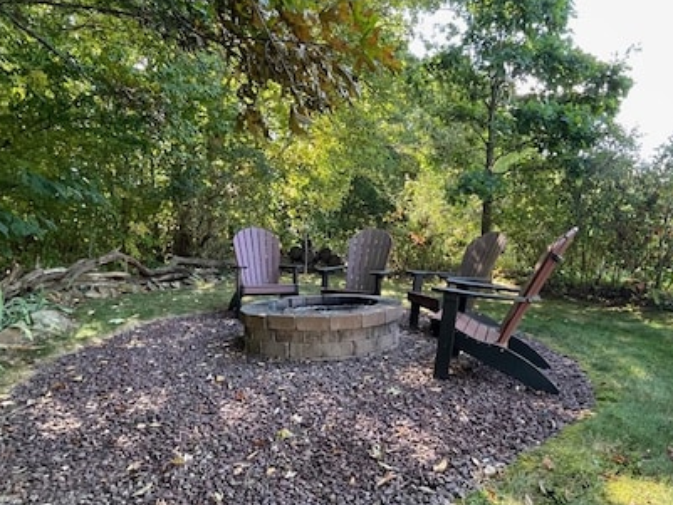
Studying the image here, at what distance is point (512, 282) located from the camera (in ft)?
23.8

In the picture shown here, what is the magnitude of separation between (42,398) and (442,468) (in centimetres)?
222

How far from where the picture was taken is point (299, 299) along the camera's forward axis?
4.18 m

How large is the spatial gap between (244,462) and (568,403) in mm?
1832

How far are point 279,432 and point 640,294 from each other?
541 centimetres

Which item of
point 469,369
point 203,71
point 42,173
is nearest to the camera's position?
point 469,369

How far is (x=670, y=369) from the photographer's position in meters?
3.28

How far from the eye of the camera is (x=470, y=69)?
19.6ft

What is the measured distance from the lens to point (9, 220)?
325cm

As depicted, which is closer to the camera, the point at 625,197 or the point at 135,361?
the point at 135,361

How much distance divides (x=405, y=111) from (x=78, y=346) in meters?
6.42

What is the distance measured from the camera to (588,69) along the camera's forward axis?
5.54 m

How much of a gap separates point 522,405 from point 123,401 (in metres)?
2.18

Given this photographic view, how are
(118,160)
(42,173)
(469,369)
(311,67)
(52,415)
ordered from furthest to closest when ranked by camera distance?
(118,160) → (42,173) → (469,369) → (52,415) → (311,67)

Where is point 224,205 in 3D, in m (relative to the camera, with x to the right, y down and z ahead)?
(-1.71, -0.72, 7.65)

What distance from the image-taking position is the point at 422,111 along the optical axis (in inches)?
293

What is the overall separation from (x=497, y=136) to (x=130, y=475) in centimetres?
565

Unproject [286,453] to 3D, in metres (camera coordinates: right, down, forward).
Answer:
(-0.21, 0.87, 2.08)

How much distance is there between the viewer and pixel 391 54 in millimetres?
1400

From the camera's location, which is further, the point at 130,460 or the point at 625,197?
the point at 625,197

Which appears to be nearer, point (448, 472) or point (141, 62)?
point (448, 472)

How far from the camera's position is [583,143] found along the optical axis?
533cm

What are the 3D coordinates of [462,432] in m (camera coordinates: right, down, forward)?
(0.62, 0.88, 2.27)
